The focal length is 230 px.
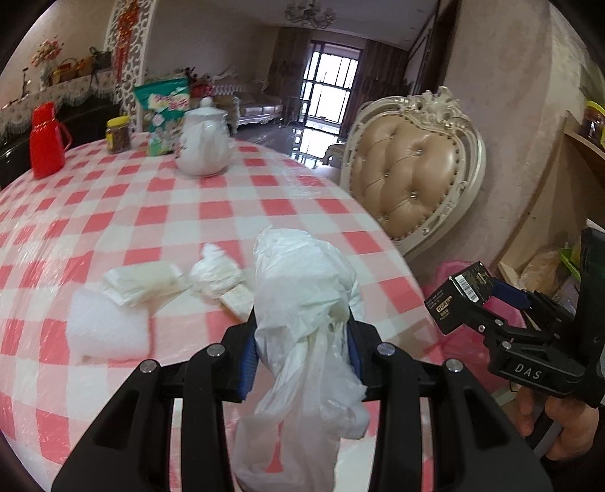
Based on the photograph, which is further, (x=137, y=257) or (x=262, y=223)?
(x=262, y=223)

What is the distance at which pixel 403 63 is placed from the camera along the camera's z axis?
3230mm

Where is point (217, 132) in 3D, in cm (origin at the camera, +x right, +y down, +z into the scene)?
(-16.8, -23.0, 40.0)

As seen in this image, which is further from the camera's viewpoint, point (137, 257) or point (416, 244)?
point (416, 244)

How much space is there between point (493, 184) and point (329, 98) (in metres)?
5.417

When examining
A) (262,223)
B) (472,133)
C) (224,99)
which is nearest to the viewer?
(262,223)

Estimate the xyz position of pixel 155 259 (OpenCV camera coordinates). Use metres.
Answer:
(-0.189, 0.013, 0.259)

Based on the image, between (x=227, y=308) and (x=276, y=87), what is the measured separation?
584.5 cm

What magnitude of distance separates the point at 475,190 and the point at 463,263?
0.210 m

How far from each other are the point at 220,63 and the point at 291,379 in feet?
16.026

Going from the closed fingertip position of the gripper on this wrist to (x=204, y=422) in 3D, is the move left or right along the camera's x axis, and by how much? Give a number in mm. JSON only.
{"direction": "left", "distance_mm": 24}

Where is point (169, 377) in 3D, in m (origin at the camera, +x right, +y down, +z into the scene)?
(-0.047, 0.046, 0.063)

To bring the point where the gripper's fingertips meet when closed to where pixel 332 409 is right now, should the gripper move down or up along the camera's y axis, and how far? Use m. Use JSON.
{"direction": "down", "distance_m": 0.021}

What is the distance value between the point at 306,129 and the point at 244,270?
18.001 ft

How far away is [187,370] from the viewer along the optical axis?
2.43 inches

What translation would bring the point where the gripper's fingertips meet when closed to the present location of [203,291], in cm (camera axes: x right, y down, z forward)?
(-10.4, 1.0, 9.8)

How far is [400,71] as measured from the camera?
11.022 feet

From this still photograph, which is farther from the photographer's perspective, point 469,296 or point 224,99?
point 224,99

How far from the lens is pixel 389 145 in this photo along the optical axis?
635 millimetres

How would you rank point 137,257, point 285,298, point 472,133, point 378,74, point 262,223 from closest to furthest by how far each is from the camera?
point 285,298
point 137,257
point 262,223
point 472,133
point 378,74

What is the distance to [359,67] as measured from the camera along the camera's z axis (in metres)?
3.673

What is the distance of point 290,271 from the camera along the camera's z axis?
0.101 metres

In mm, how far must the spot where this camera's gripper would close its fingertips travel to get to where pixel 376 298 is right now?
185

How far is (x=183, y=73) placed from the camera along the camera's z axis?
8.117 feet

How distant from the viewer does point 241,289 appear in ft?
0.773

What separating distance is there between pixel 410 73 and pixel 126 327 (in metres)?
4.839

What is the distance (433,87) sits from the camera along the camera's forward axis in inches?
61.72
